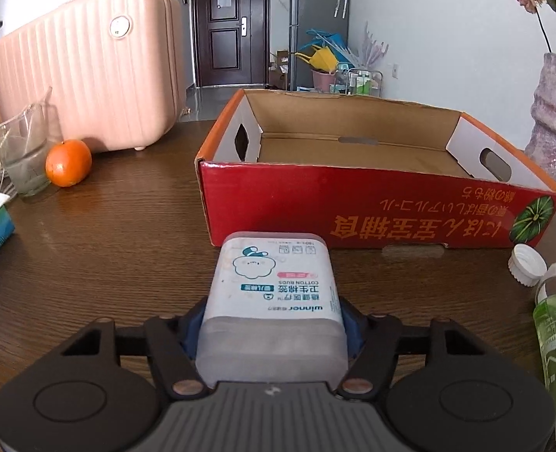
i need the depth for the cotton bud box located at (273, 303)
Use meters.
0.118 m

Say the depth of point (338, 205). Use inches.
7.2 in

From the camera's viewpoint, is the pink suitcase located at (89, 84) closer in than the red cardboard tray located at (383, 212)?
no

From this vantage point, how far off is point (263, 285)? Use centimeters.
12.6 cm

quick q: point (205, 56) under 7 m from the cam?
yes

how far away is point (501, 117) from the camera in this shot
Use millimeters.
700 mm

